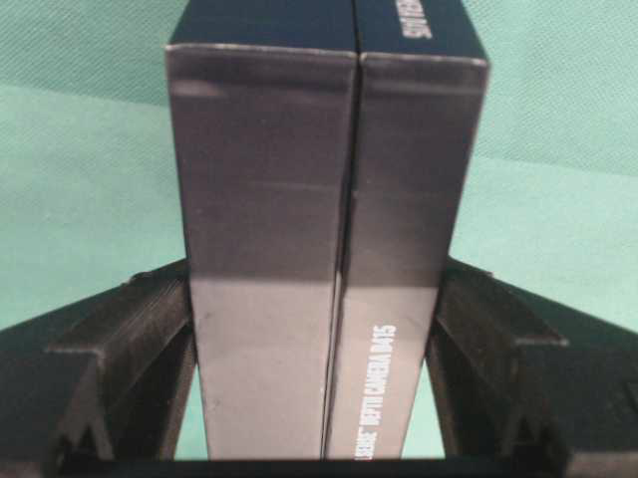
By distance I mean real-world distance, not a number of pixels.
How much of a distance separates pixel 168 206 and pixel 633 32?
0.179m

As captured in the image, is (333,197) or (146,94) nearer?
(333,197)

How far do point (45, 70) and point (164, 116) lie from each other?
0.045m

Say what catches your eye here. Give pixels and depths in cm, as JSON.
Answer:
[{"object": "black box", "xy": [319, 250], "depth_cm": 12.3}]

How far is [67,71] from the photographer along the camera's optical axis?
0.233 m

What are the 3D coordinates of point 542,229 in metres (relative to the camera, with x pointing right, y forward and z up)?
(0.089, 0.255, 0.007)

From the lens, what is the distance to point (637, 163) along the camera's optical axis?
0.238 meters

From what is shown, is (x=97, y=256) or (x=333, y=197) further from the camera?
(x=97, y=256)

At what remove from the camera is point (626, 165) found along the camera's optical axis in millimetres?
239

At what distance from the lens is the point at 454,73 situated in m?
0.101

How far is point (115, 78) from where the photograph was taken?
0.766ft

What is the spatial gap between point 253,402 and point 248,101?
7.8cm

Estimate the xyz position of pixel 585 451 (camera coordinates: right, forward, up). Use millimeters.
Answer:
(32, 78, -25)

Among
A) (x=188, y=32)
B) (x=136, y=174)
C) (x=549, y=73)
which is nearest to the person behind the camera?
(x=188, y=32)

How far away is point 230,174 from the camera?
112 mm

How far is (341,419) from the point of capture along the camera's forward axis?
15.5 centimetres

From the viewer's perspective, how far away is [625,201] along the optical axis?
247 millimetres

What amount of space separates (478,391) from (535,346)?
31 mm
